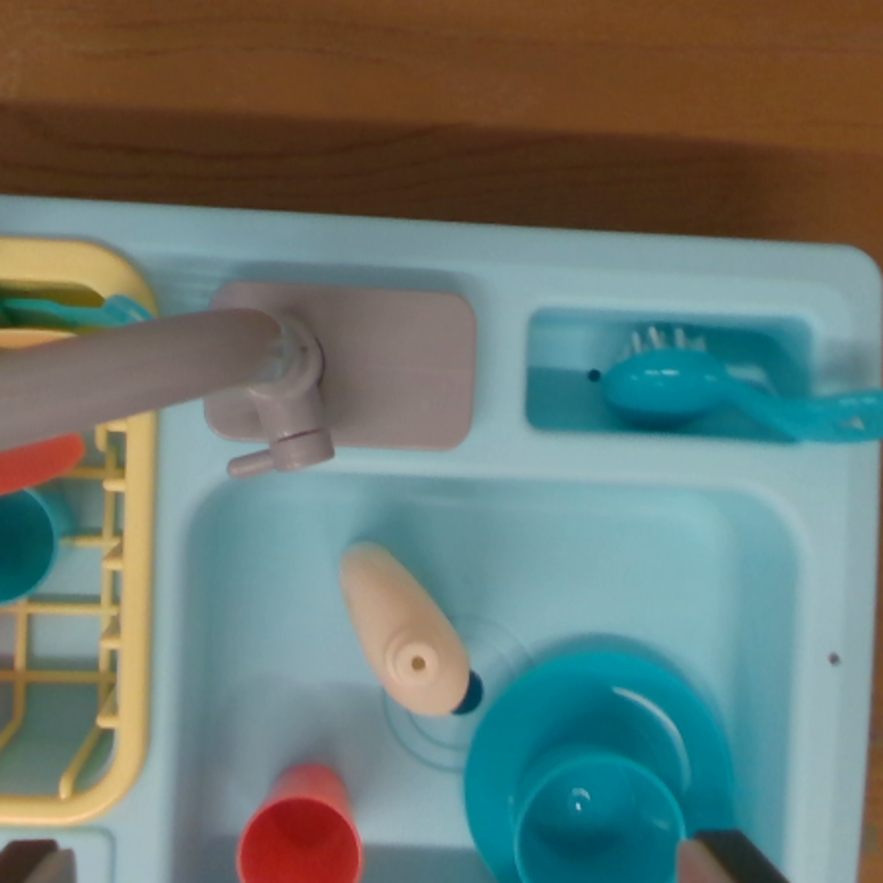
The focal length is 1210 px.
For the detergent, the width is 3 cm.
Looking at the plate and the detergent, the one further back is the plate.
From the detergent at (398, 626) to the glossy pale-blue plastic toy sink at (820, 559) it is 14 cm.
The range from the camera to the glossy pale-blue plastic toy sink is 39 cm.
